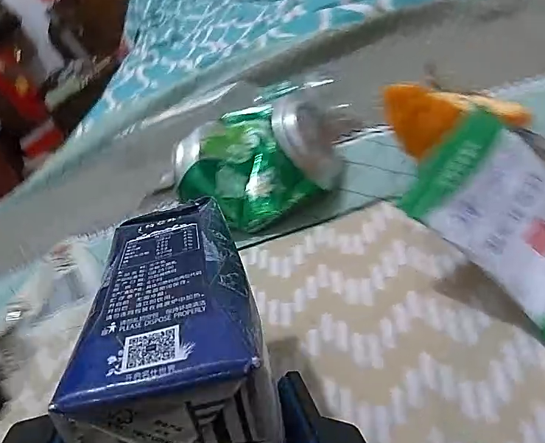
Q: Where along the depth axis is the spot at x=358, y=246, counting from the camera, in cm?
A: 24.3
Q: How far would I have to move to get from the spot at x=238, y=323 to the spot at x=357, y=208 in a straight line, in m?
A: 0.179
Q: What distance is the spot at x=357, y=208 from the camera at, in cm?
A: 26.7
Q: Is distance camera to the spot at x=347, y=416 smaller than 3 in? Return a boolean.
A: false
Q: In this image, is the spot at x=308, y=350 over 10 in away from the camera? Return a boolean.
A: false
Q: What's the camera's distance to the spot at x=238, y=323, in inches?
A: 4.0
